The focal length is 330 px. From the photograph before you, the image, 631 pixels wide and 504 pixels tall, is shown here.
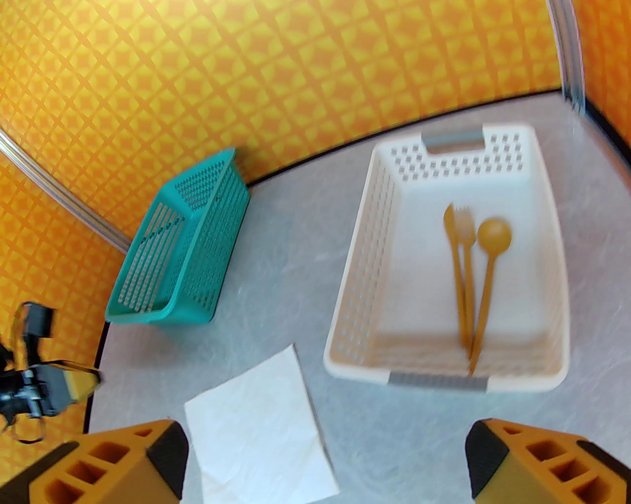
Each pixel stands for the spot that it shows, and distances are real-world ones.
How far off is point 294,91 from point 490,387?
0.528 metres

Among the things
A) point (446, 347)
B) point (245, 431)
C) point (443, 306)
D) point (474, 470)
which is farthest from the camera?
point (245, 431)

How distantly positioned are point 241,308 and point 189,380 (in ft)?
0.484

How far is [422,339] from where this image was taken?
33.1cm

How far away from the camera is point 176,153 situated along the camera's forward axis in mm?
629

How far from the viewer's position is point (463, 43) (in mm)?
392

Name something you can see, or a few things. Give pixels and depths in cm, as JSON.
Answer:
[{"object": "white basket", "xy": [361, 295], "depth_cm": 34.7}]

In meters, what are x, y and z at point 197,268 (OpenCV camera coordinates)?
(-0.188, -0.003, 0.488)

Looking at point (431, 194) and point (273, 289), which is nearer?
point (431, 194)

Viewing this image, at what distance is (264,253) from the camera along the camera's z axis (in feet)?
1.734

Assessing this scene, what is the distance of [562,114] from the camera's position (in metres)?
0.369

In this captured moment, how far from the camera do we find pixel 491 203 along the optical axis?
36.6 cm

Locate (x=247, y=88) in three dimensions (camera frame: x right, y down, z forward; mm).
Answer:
(-128, -321, 507)

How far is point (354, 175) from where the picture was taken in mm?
519

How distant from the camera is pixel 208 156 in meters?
0.637

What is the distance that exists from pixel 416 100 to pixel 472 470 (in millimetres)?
568

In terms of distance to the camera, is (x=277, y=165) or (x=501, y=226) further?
(x=277, y=165)

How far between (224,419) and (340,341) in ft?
0.721
